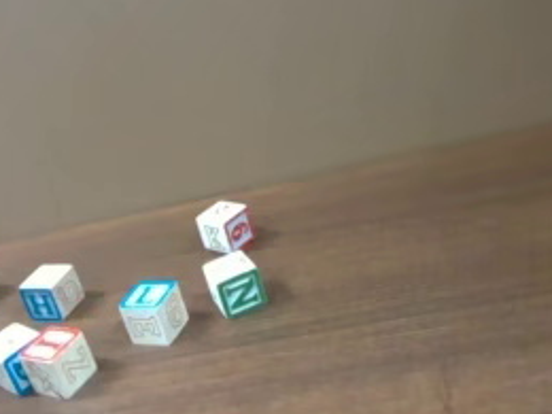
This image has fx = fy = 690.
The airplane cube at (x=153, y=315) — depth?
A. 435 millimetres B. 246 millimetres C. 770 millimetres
A. 435 millimetres
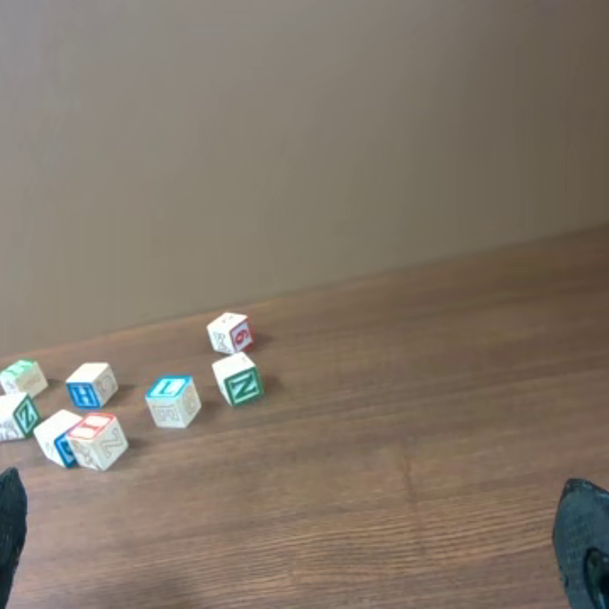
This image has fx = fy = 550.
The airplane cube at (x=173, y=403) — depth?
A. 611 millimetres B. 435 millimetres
B. 435 millimetres
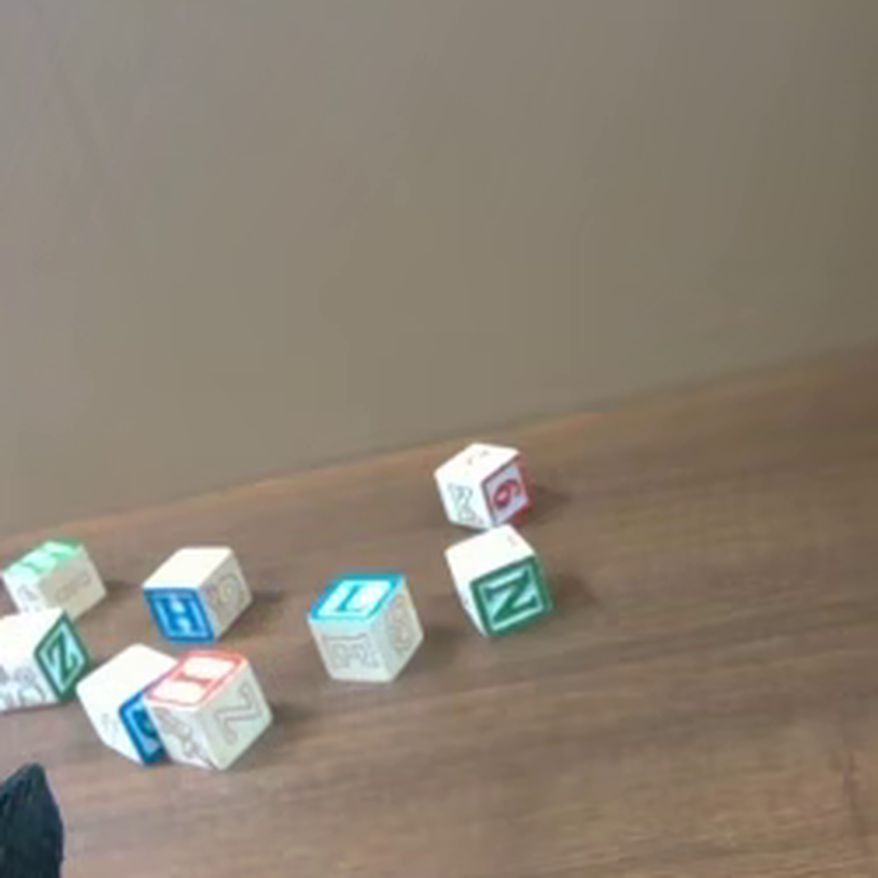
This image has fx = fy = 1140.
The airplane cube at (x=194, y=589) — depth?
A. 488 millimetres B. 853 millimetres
A. 488 millimetres
